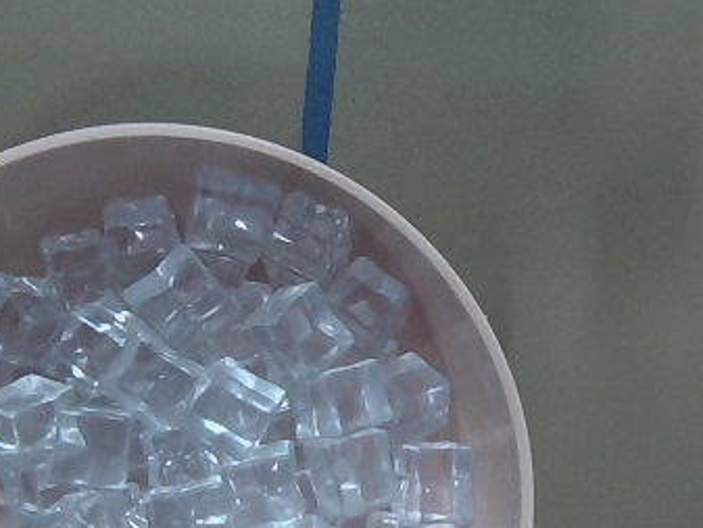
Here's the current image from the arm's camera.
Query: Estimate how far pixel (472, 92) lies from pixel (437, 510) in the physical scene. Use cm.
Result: 15.0 centimeters
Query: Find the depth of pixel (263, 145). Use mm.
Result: 258 millimeters
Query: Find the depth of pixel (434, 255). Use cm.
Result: 25.6 centimeters
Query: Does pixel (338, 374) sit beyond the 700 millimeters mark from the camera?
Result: no
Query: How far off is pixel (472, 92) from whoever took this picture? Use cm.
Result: 35.2 centimeters
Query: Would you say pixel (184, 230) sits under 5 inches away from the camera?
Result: no
